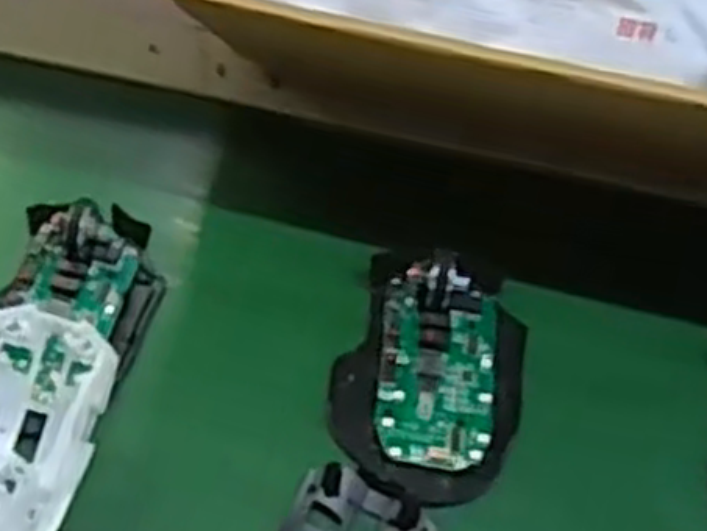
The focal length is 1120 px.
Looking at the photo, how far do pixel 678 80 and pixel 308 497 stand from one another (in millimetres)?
231

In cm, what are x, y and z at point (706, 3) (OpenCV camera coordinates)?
(14.3, -10.8, 48.1)

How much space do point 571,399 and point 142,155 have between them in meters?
0.253

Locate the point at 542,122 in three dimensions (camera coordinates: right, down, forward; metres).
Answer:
(0.095, -0.074, 0.591)

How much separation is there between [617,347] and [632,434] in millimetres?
38

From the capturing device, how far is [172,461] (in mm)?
444

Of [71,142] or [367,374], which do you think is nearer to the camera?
[367,374]

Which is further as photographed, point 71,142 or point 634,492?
point 71,142

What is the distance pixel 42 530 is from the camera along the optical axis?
0.383 m

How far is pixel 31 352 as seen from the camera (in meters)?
0.429

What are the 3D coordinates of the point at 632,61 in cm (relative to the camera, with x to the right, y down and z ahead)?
(11.5, -8.5, 48.3)

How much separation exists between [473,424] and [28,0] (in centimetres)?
34.8

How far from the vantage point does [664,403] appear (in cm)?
47.2

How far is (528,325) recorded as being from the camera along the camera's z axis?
488mm

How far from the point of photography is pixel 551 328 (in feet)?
1.601

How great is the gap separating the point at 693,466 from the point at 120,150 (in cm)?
31.4

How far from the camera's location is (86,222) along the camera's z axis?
0.482 meters

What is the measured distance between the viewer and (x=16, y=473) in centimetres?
41.5

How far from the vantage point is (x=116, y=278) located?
479 millimetres

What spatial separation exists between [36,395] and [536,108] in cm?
29.9
